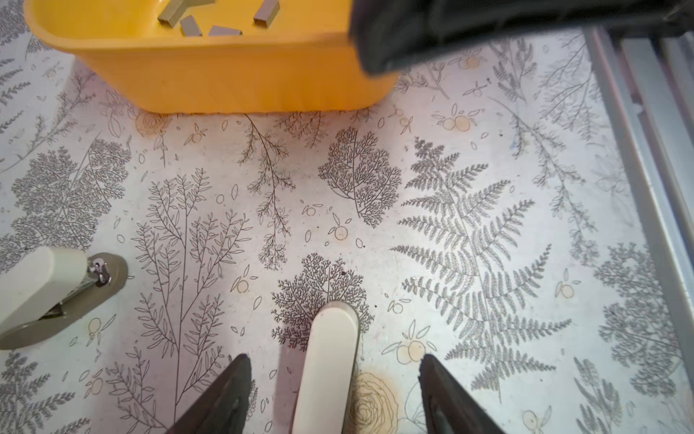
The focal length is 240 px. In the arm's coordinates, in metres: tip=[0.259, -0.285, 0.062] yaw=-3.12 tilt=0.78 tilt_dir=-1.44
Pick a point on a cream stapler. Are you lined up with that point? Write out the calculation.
Cream stapler: at (59, 284)
Spot straight below the gripper: (339, 357)
Error right in the image ~ -0.148 m
Error up in the image ~ 0.032 m
Image right, in the arm's axes = (cos(yaw), sin(yaw)) = (cos(-3.12), sin(-3.12)) = (-1.000, -0.022)
Image up, in the arm's axes = (-sin(yaw), cos(yaw)) = (0.022, -1.000)
Move = error right * image right + error up * image up = -0.148 * (-1.000, -0.022) + 0.032 * (0.022, -1.000) = (0.149, -0.029) m
New position = tip + move = (0.259, -0.285) + (0.149, -0.029) = (0.408, -0.314) m
Distance to move = sqrt(0.149**2 + (-0.029)**2) = 0.152 m
Lined up (within 0.02 m)? 0.152 >= 0.02, so no
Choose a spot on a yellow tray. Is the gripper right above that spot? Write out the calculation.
Yellow tray: at (287, 67)
Spot straight below the gripper: (339, 357)
Error right in the image ~ -0.028 m
Error up in the image ~ 0.147 m
Image right, in the arm's axes = (cos(yaw), sin(yaw)) = (cos(-3.12), sin(-3.12)) = (-1.000, -0.022)
Image up, in the arm's axes = (-sin(yaw), cos(yaw)) = (0.022, -1.000)
Move = error right * image right + error up * image up = -0.028 * (-1.000, -0.022) + 0.147 * (0.022, -1.000) = (0.031, -0.146) m
New position = tip + move = (0.259, -0.285) + (0.031, -0.146) = (0.290, -0.431) m
Distance to move = sqrt(0.031**2 + (-0.146)**2) = 0.149 m
Lined up (within 0.02 m)? 0.149 >= 0.02, so no
